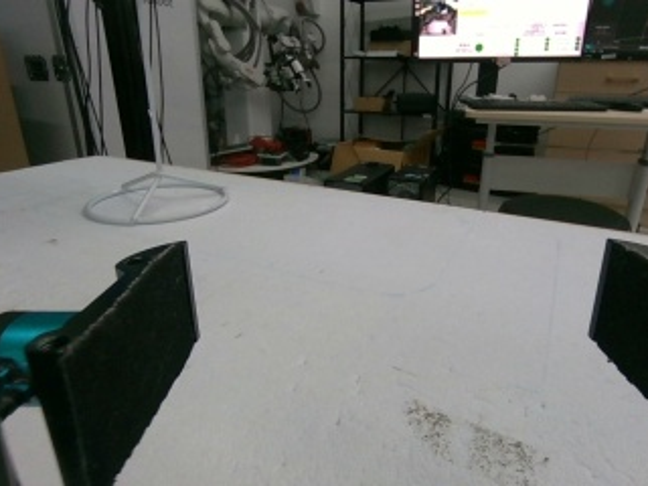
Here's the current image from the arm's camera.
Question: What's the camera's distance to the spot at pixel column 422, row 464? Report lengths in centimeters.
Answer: 16cm

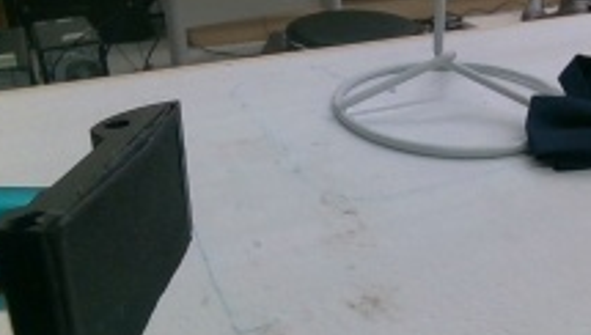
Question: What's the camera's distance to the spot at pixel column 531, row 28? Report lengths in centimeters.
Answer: 48cm

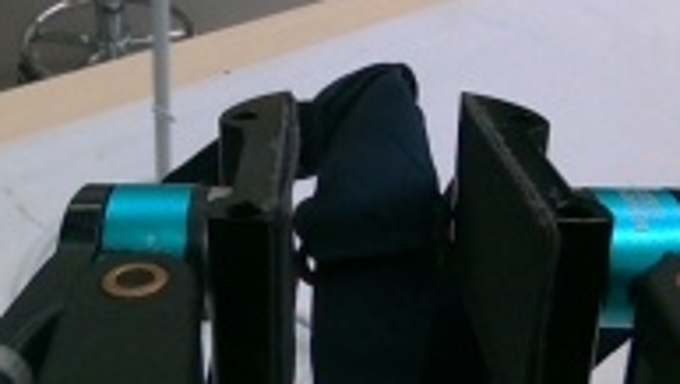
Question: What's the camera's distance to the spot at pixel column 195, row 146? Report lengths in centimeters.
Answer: 39cm

